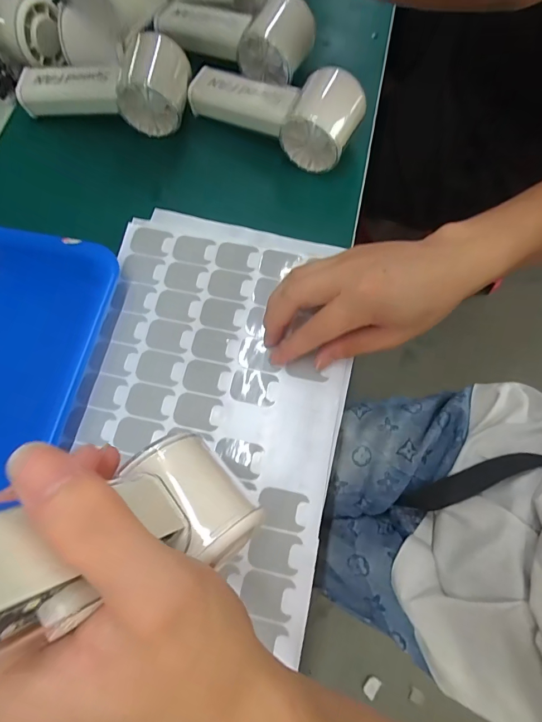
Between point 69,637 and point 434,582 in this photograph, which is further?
point 434,582

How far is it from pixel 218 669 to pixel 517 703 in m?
0.371

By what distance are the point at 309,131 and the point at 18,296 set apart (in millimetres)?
273

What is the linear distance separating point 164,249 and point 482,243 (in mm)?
243

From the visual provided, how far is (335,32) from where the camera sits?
1.321 feet

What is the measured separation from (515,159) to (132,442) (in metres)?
0.655

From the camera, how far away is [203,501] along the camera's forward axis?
173 millimetres

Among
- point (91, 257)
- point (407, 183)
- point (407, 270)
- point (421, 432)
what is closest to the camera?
point (407, 270)

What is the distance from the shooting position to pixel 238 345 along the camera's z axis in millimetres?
302

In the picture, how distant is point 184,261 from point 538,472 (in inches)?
14.27

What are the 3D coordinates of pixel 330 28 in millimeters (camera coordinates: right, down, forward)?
(62, -342, 401)

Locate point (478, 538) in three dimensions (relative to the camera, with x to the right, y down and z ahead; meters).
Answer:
(0.183, 0.157, 0.345)

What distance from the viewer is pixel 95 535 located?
0.109 metres

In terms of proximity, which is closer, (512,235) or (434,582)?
(512,235)

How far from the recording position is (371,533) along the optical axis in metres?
0.407

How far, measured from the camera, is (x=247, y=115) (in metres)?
0.344

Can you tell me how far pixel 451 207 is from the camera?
638mm

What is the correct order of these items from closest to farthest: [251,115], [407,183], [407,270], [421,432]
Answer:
[407,270] < [251,115] < [421,432] < [407,183]

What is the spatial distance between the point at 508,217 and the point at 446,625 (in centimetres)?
33.5

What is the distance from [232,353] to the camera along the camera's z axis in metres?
0.300

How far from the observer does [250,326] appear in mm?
306

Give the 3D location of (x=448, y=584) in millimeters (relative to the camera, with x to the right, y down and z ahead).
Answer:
(159, 200, 349)

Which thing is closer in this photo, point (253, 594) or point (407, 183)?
point (253, 594)
